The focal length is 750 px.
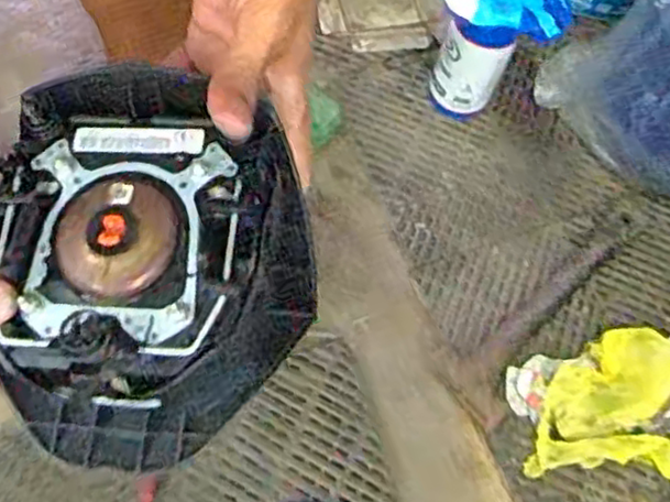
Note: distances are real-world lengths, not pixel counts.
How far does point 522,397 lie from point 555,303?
13.5 cm

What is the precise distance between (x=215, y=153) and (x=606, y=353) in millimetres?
626

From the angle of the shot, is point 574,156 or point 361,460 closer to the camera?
point 361,460

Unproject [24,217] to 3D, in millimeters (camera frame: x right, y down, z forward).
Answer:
(-147, -17, 349)

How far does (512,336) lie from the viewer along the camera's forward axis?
2.912 feet

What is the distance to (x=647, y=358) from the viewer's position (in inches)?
33.45

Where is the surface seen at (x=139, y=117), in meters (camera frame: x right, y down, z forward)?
(-0.099, -0.068, 0.366)

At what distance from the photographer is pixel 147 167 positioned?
356mm

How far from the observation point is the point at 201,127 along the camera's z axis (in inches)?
14.24

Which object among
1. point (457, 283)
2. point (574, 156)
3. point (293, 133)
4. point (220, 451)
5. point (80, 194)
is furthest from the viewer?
point (574, 156)

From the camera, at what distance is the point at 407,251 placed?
3.006 feet

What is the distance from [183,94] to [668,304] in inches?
28.69

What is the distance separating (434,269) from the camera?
0.906m

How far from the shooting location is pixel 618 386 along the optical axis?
837 millimetres

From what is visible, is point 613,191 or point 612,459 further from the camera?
point 613,191

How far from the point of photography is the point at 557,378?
83.4cm

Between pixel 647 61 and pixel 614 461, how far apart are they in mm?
432

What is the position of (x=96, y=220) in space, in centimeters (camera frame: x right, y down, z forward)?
(-11.0, -1.5, 33.9)

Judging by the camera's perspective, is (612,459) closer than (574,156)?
Yes

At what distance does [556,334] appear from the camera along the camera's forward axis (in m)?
0.896

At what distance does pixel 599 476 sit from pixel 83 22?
0.881 metres

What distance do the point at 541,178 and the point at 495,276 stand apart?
0.529 feet

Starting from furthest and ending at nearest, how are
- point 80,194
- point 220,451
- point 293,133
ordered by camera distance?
point 220,451
point 293,133
point 80,194
